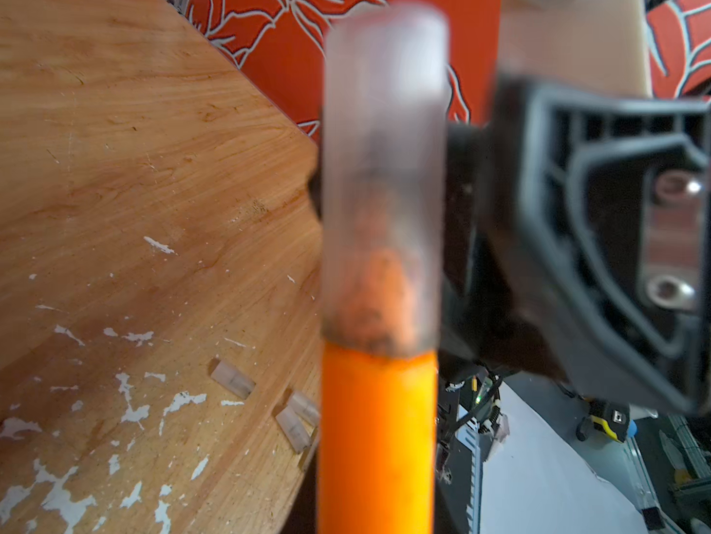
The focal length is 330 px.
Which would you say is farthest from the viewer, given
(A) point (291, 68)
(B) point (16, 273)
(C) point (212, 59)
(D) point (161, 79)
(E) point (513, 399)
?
(A) point (291, 68)

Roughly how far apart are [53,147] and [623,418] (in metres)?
0.94

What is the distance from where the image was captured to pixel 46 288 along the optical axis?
0.828 feet

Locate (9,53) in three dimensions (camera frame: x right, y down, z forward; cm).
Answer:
(-36.4, -21.0, 34.0)

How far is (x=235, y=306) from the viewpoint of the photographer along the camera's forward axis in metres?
0.34

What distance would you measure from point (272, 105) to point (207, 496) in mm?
569

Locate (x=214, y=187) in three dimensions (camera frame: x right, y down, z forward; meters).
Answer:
(-0.175, -0.094, 0.408)

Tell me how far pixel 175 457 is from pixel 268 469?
70mm

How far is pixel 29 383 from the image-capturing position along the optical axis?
221mm

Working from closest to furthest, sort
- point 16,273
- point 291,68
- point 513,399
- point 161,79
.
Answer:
point 16,273, point 161,79, point 513,399, point 291,68

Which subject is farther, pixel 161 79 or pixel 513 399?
pixel 513 399

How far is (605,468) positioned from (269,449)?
60.5 cm

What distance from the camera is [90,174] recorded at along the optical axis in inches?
12.62

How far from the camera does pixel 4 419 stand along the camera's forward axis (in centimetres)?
20.6

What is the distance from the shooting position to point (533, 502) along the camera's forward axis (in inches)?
16.87

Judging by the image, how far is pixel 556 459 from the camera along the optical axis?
507mm

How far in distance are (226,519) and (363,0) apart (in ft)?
2.26

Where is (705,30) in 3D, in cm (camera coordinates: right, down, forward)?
(49.1, -30.9, 42.8)

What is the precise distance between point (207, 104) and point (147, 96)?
86 mm

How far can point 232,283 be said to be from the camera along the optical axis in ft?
1.14

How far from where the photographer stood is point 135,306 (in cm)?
28.1

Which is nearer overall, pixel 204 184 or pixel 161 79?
pixel 204 184

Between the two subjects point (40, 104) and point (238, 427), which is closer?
point (238, 427)
